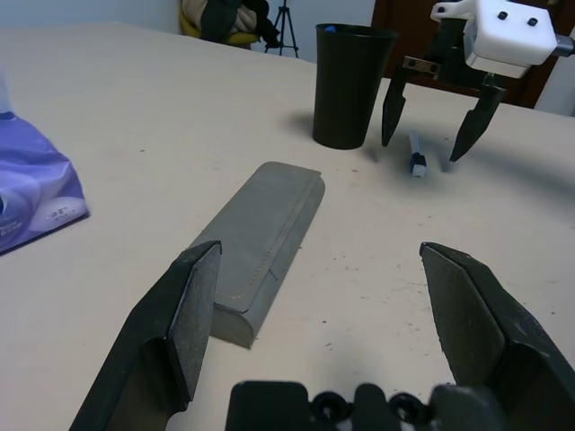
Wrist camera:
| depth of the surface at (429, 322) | 20.0 centimetres |
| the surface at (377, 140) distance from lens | 42.1 centimetres |
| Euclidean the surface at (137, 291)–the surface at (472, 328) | 17.7 centimetres |
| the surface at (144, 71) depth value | 59.7 centimetres |
